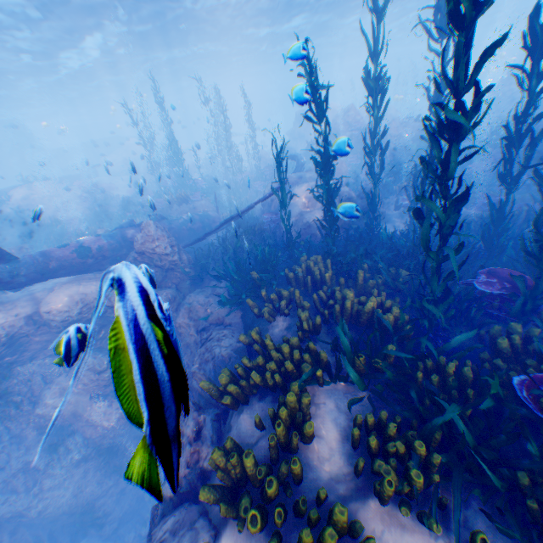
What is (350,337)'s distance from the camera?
4961mm

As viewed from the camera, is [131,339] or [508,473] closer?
[131,339]

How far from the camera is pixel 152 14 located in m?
19.7

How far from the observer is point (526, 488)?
9.35 ft

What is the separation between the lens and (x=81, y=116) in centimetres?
6175

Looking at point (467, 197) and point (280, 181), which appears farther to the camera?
point (280, 181)

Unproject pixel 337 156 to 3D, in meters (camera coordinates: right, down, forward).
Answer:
(1.52, -2.66, 6.28)

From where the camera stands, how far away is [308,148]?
2300 cm

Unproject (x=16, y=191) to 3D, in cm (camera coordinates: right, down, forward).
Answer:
(-2000, -629, 2130)

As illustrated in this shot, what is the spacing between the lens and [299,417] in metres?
3.77

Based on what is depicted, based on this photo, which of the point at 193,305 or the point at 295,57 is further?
the point at 193,305

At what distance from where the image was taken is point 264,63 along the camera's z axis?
43.3m

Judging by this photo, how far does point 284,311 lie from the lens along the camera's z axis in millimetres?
6125

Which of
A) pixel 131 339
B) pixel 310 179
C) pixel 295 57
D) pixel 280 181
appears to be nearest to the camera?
pixel 131 339

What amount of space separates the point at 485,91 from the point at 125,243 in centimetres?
1142

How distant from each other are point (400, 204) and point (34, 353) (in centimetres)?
1665

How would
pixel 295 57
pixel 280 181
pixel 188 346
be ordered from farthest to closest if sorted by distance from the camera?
1. pixel 188 346
2. pixel 280 181
3. pixel 295 57

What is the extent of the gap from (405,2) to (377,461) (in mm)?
40639

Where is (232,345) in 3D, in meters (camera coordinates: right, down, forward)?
(-0.92, 1.76, 6.45)

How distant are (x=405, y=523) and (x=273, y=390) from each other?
7.50ft

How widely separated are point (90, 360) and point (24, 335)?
2.36 metres

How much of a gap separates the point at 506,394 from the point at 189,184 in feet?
70.7

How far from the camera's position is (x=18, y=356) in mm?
9836
